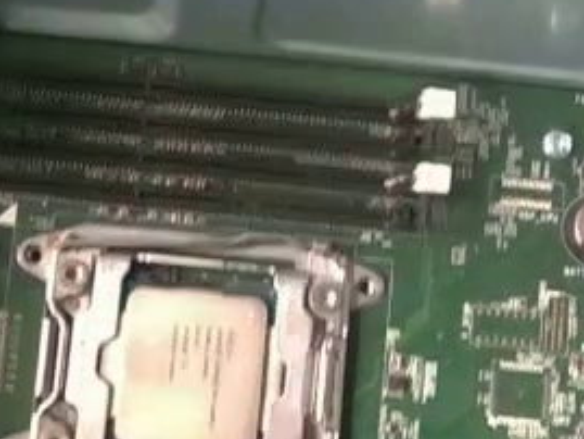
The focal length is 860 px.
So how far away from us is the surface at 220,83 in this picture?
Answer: around 25.0 centimeters
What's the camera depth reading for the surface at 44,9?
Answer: around 24.2 centimeters
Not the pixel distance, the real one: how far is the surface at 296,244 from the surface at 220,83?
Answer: around 5.2 centimeters
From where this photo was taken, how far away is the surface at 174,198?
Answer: around 24.4 centimeters
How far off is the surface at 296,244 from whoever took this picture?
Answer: around 24.4 centimeters
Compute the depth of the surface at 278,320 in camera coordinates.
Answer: around 23.7 centimeters
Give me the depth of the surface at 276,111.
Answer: around 25.0 centimeters
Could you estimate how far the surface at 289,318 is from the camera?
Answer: around 23.7 centimeters
